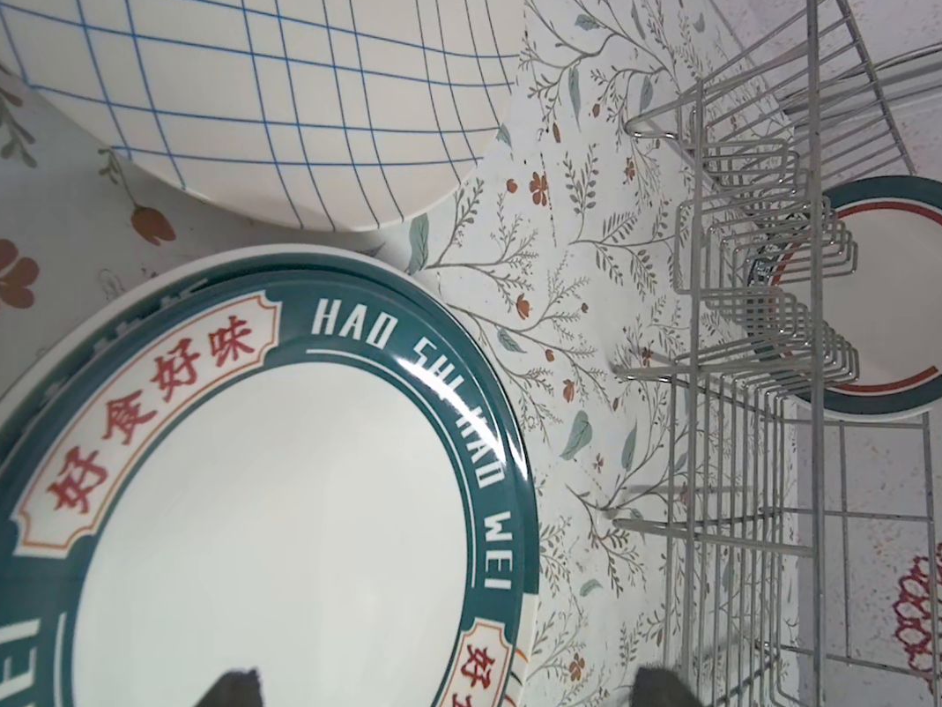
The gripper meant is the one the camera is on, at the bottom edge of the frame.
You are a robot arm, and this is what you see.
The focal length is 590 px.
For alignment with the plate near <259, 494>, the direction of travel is left.
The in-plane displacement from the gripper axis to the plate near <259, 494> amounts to 0.059 meters left and 0.025 meters down.
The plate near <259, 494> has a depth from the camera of 0.177 meters.
